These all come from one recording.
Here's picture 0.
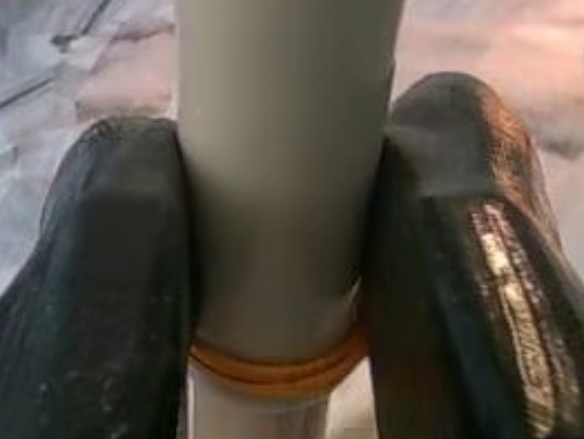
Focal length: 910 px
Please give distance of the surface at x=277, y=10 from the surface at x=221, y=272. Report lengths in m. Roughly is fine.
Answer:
Just about 0.03 m.
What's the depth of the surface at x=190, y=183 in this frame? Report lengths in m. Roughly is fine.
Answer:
I'd estimate 0.09 m.
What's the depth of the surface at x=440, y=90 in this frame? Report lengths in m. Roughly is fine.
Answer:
About 0.11 m from the camera.
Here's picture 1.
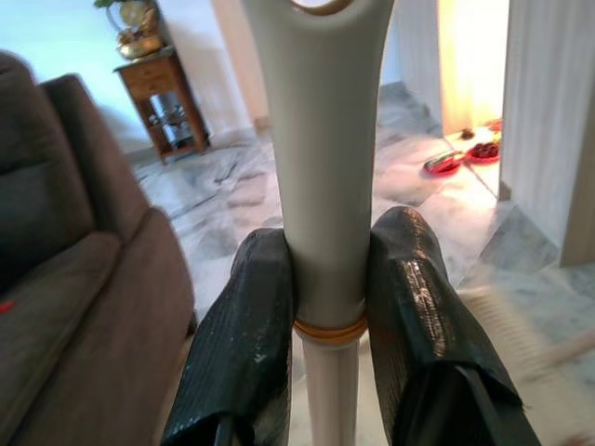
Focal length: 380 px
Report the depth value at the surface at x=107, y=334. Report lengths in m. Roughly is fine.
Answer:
Estimated at 0.80 m.
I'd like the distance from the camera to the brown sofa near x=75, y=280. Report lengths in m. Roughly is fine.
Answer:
Somewhere near 0.77 m.
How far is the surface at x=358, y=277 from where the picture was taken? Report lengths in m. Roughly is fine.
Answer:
0.09 m from the camera.
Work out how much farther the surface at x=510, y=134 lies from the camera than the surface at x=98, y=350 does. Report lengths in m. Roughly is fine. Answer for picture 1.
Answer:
By about 0.45 m.
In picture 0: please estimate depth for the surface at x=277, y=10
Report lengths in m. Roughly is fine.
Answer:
Estimated at 0.07 m.
